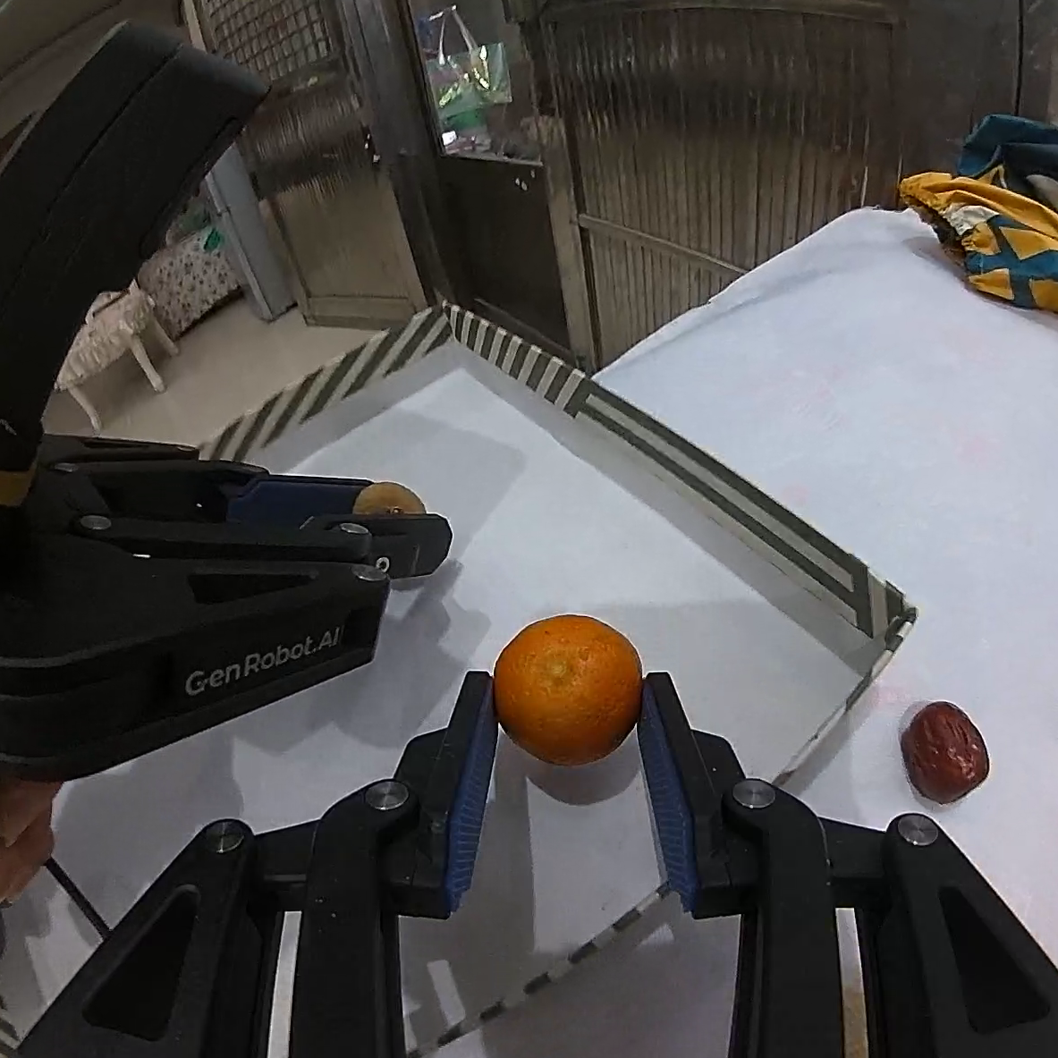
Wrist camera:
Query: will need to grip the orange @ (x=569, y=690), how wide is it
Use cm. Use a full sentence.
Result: The orange @ (x=569, y=690) is roughly 3.2 cm across.
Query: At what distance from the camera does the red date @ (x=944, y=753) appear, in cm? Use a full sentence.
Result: From the viewpoint of this photo, the red date @ (x=944, y=753) is 10.7 cm away.
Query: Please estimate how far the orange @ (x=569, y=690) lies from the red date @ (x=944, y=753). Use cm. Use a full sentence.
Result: The segment joining the orange @ (x=569, y=690) and the red date @ (x=944, y=753) has a length of 9.8 cm.
